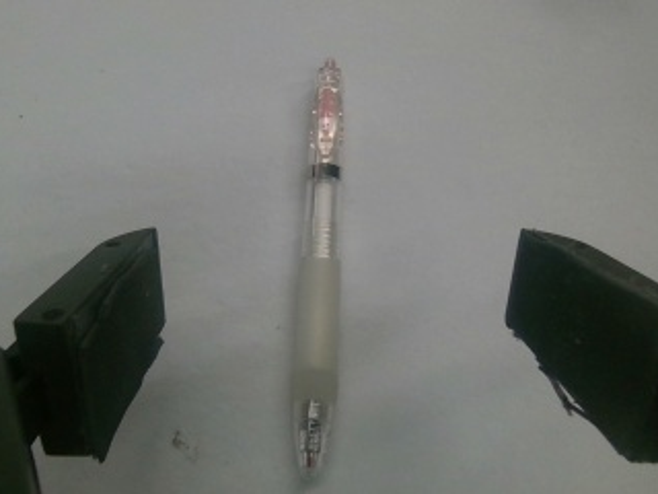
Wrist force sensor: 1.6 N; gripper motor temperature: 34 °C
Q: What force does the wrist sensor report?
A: 1.6 N
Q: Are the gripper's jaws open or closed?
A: The gripper's jaws are open.
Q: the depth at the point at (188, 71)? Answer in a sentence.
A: By my estimate, the point at (188, 71) is 168 mm from the camera.
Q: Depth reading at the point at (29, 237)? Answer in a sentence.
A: In camera coordinates, the point at (29, 237) has a depth of 118 mm.
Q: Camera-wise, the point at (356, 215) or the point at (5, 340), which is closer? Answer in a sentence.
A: Comparing how far the point at (356, 215) and the point at (5, 340) are from the camera, the nearer is the point at (5, 340).
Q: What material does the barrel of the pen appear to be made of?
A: The barrel of the pen appears to be made of transparent plastic.
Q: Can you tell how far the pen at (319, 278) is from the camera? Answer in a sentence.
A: The depth at the pen at (319, 278) is 126 mm.
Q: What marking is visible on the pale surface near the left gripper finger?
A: A small dark smudge
